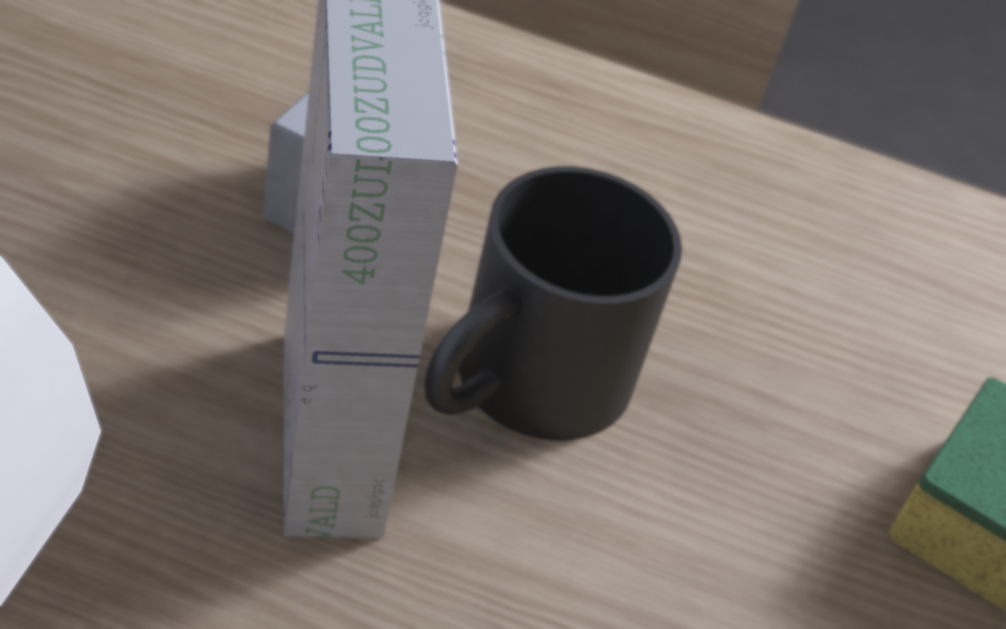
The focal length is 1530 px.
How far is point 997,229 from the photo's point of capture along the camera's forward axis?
0.707 m

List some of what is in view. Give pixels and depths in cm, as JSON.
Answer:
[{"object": "mug", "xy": [548, 331], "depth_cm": 53.3}]

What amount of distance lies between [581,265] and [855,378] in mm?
125

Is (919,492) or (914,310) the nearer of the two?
(919,492)

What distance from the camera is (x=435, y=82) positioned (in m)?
0.428

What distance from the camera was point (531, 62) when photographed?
0.733 meters

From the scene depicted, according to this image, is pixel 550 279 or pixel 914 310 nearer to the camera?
pixel 550 279

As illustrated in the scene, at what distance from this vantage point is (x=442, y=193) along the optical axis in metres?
0.414

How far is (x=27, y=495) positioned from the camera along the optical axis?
29.0 centimetres

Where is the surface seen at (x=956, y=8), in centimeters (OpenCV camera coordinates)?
(61.5, -41.5, 207.2)

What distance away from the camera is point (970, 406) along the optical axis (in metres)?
0.571

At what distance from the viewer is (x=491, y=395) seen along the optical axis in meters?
0.560

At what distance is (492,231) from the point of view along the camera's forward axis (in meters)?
0.535

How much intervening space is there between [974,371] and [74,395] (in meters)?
0.441

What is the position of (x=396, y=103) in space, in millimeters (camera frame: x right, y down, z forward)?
(-29, -58, 419)

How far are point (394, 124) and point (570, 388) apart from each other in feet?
0.552

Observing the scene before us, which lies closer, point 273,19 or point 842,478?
point 842,478

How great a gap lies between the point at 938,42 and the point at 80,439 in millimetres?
1863
